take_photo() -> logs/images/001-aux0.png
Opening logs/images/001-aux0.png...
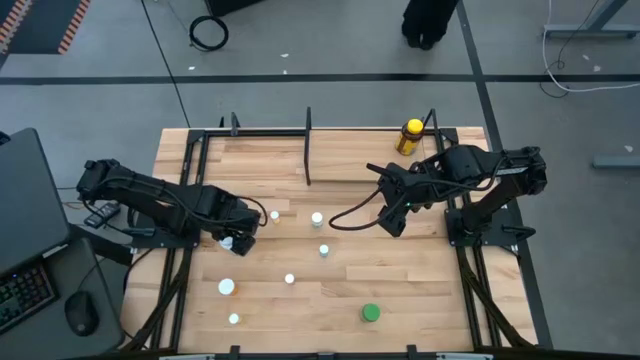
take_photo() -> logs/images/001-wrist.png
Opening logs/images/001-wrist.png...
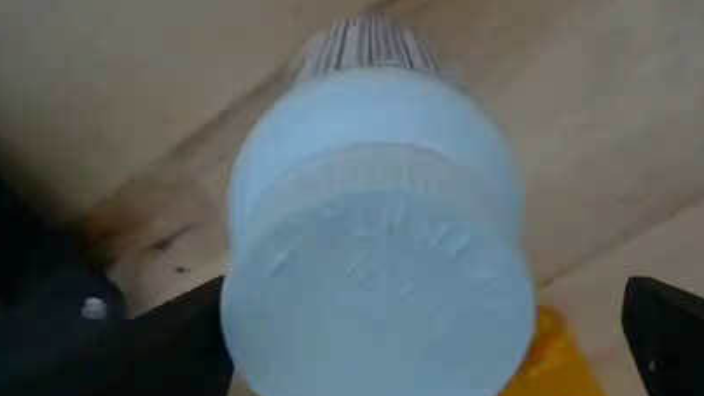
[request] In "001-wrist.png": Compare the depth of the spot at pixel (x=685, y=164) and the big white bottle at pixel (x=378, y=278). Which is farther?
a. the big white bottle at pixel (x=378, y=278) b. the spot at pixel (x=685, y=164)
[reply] b
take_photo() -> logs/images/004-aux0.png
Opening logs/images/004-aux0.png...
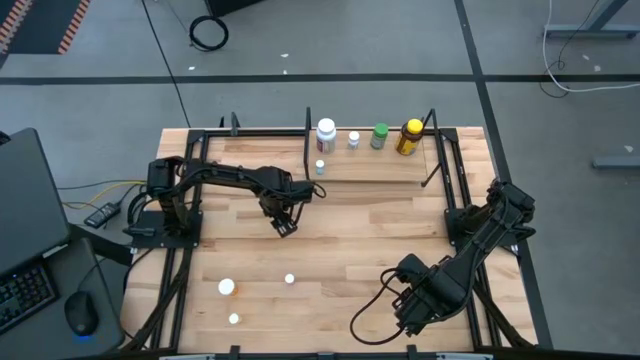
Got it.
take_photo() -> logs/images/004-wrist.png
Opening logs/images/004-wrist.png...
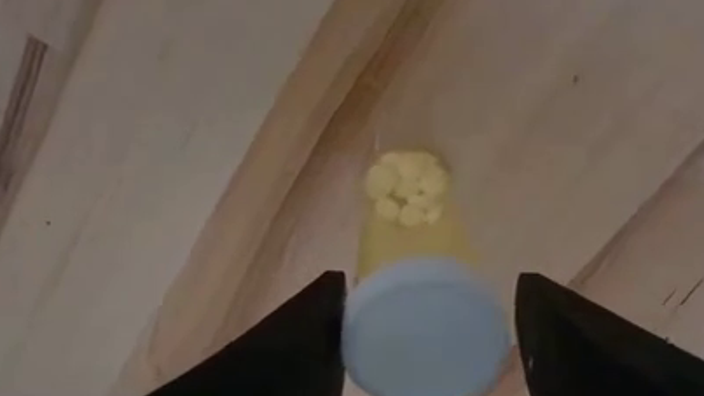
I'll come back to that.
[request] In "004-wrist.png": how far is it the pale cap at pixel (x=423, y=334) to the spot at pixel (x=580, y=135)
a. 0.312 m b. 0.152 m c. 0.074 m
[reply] c
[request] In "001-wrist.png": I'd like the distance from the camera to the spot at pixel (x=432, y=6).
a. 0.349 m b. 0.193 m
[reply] b
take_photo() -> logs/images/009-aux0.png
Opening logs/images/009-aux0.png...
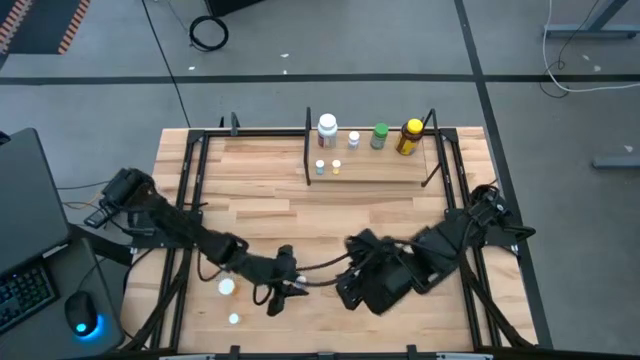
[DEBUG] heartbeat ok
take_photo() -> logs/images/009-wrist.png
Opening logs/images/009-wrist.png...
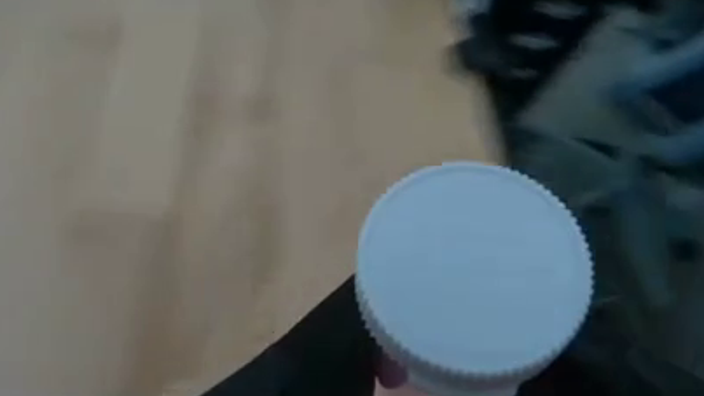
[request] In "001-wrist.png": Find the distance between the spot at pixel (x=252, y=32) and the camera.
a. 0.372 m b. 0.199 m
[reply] b
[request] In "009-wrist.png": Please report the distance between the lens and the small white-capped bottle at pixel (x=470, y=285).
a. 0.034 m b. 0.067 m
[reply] b
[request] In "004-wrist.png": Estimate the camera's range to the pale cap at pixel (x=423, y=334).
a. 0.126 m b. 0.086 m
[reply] b
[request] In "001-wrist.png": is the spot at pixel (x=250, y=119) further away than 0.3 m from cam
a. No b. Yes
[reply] a
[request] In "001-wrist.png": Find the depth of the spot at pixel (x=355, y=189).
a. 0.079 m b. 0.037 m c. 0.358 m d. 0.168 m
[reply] a
